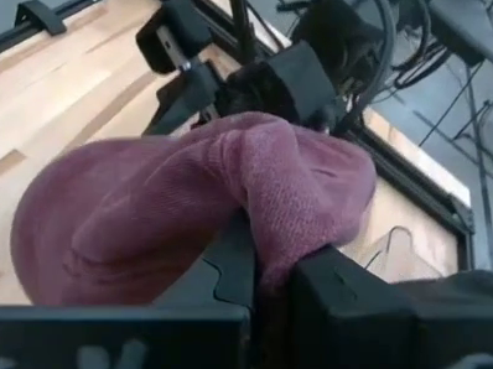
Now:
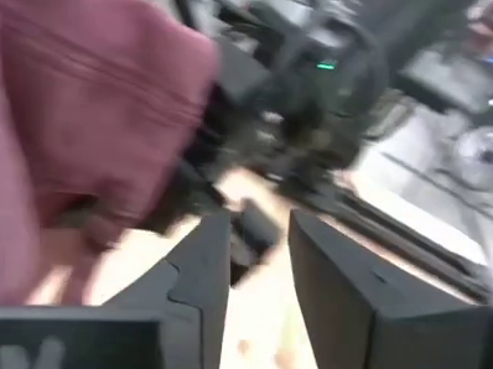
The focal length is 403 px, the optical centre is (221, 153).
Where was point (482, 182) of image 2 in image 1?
out of view
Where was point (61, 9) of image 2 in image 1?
out of view
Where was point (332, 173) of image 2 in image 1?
[343, 99]
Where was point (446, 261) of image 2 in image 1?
[437, 199]
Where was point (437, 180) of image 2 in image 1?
[461, 144]
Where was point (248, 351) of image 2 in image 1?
hidden
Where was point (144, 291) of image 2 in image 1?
on the gripper
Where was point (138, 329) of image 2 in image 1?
on the gripper
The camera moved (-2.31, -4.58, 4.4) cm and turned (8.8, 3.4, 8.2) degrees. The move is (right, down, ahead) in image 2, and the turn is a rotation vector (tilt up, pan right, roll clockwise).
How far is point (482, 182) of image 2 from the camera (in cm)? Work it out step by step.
Match in image 1: out of view, so can't triangulate
Depth by eye ≈ 303.1 cm
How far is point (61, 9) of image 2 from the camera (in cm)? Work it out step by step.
Match in image 1: out of view, so can't triangulate
Depth by eye ≈ 13.3 cm
